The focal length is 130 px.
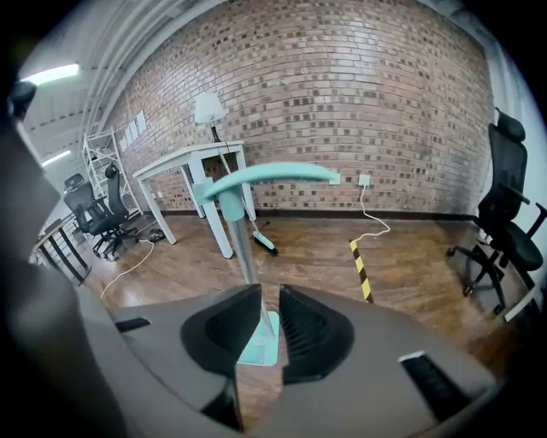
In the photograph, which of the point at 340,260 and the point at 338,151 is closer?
the point at 340,260

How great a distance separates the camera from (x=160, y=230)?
123.5 cm

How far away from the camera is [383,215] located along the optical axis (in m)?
0.975

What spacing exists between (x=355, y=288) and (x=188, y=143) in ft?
5.920

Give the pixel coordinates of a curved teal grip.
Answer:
(273, 175)

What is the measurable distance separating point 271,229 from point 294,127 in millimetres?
851

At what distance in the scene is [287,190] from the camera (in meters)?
1.119

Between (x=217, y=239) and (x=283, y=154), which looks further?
(x=283, y=154)

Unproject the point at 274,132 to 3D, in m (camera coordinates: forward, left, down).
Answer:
(0.886, -0.015, -0.664)

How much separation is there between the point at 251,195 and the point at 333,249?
831 mm

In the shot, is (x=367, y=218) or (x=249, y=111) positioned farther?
(x=367, y=218)

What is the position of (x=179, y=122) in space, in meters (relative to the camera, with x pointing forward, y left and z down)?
(0.958, 0.958, -0.975)

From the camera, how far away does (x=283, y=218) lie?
1.245 metres

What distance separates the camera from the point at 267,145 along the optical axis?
951mm

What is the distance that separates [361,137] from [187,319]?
1170 millimetres

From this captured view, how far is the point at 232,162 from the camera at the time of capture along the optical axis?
3.583ft

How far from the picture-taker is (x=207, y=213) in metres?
0.708

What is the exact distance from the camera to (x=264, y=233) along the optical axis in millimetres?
1096
